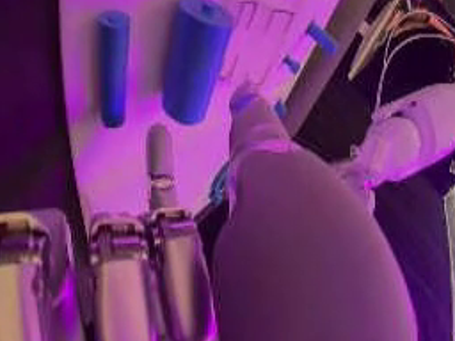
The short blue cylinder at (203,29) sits 11.1 centimetres from the camera.
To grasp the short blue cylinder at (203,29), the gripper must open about 2.9 centimetres.
